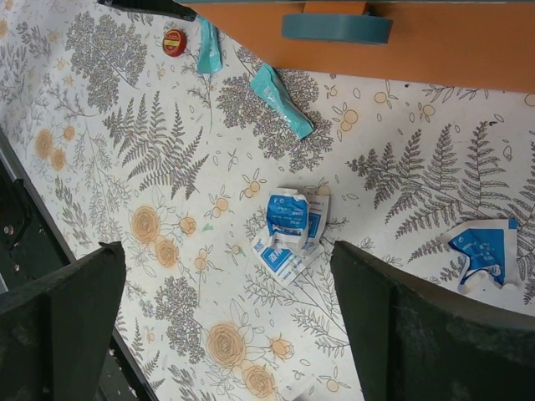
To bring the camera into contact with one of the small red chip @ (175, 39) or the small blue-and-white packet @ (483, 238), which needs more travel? the small red chip
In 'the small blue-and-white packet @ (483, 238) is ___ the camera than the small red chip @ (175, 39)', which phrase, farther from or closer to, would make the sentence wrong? farther from
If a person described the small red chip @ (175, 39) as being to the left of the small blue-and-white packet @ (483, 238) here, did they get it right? yes
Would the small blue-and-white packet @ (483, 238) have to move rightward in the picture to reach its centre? no
